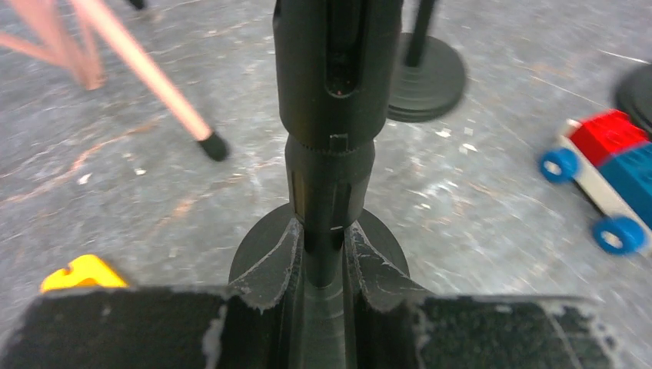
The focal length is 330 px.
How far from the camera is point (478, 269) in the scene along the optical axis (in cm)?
23.6

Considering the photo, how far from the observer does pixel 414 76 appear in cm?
30.3

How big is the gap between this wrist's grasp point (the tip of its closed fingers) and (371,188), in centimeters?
12.7

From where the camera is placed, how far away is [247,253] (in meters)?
0.20

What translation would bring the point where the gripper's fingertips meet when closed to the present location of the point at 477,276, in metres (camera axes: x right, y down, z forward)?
(0.105, 0.046, 0.084)

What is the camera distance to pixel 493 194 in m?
0.27

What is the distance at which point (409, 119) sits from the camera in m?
0.30

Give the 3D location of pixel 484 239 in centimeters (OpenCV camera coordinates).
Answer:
(11.4, 4.0, 24.7)

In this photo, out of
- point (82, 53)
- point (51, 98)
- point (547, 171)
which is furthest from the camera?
point (51, 98)

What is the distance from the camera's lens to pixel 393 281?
8.1 cm

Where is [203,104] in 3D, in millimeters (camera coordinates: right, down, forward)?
(-123, -78, 319)

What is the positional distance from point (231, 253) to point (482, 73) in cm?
29.0

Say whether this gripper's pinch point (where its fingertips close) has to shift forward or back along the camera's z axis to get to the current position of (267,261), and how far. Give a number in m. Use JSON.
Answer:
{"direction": "back", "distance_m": 0.053}

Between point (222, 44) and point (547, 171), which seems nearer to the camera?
point (547, 171)

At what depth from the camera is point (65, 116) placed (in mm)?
316

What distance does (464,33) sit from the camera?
0.36 meters

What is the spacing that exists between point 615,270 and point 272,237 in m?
0.24

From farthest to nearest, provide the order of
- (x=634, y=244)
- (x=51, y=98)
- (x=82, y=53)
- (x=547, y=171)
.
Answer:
1. (x=51, y=98)
2. (x=82, y=53)
3. (x=547, y=171)
4. (x=634, y=244)

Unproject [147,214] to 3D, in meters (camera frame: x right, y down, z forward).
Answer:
(-0.147, 0.023, 0.264)

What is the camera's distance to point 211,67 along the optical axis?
344 millimetres

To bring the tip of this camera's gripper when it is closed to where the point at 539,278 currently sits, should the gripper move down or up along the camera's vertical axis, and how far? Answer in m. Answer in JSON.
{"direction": "down", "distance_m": 0.047}

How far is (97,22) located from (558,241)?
1.121ft

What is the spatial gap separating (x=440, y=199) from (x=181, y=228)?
20.5cm

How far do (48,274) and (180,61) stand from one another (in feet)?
0.76

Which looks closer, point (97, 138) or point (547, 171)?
point (547, 171)

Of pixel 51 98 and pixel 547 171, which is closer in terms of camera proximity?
pixel 547 171

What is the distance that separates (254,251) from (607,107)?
339 mm
